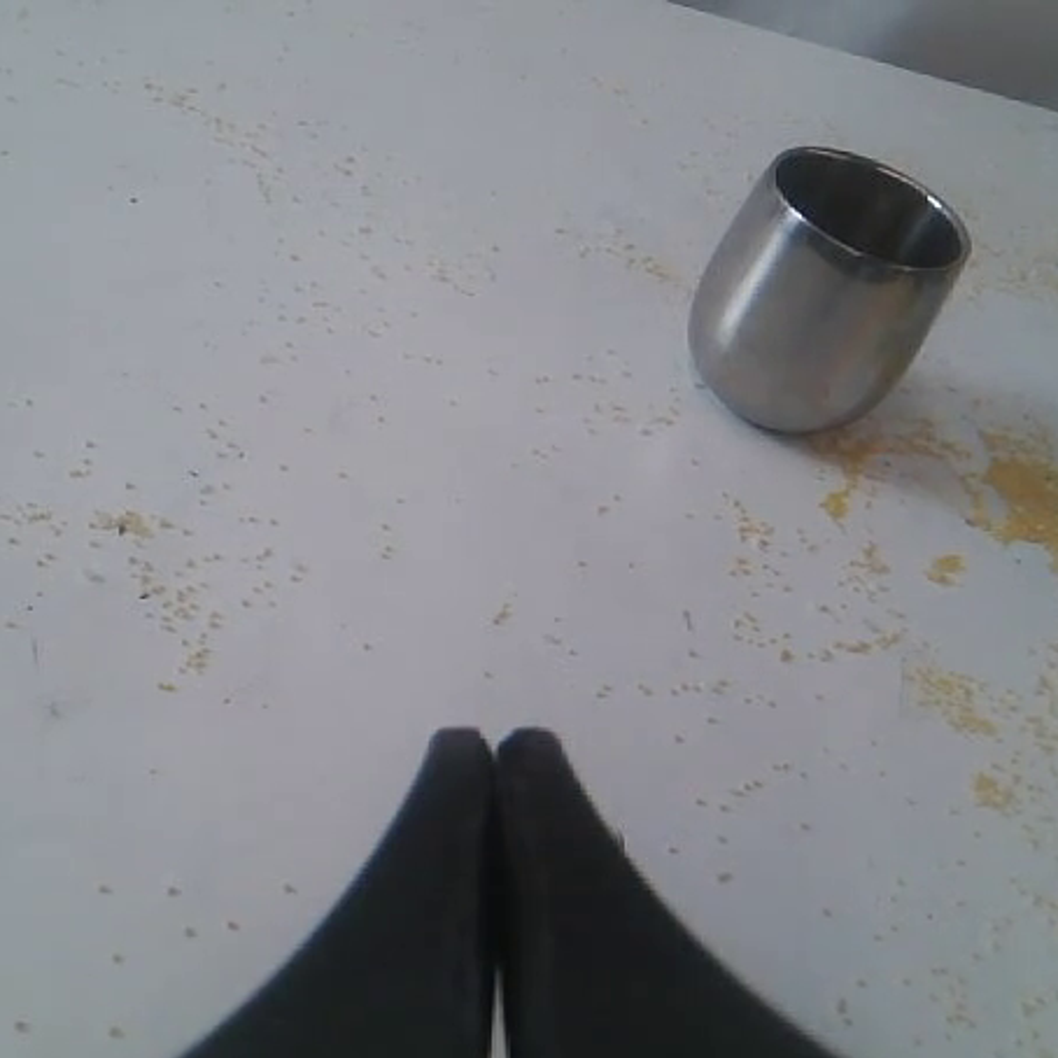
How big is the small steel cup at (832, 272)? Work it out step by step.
Real size ≈ 9.4 cm
Endpoints: (745, 419), (893, 171)
Size in pixels = √((893 − 745)² + (419 − 171)²) = 289 px
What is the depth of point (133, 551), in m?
0.278
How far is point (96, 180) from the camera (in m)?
0.384
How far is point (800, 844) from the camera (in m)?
0.268
